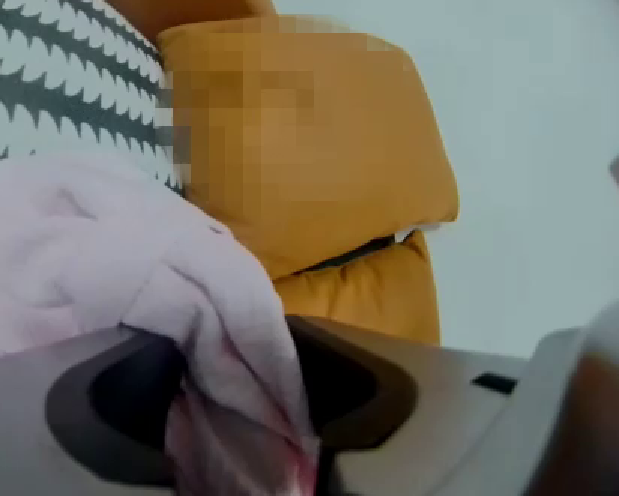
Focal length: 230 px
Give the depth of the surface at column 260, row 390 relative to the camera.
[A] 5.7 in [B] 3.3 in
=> B
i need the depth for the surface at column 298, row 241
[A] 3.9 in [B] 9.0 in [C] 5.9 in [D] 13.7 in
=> B
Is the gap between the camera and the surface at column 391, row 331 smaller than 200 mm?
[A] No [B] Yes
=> A
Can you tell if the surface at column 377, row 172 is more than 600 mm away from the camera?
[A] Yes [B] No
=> B
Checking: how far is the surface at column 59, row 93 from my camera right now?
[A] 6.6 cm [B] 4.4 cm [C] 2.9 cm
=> A
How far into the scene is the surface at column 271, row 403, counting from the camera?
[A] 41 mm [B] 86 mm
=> B
